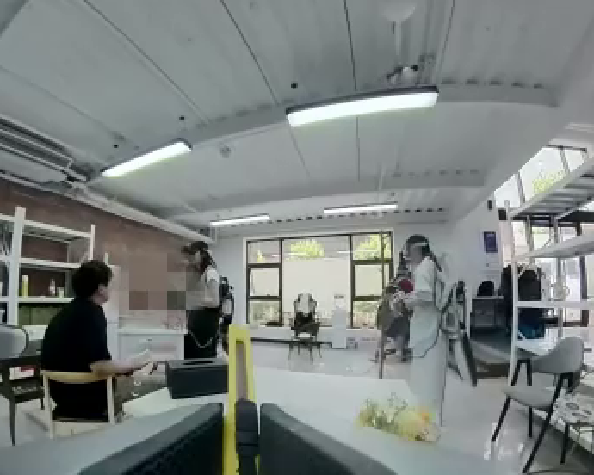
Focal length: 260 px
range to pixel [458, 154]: 3.39 meters
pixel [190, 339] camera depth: 2.05 meters
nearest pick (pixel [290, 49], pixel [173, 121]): Pixel [290, 49]
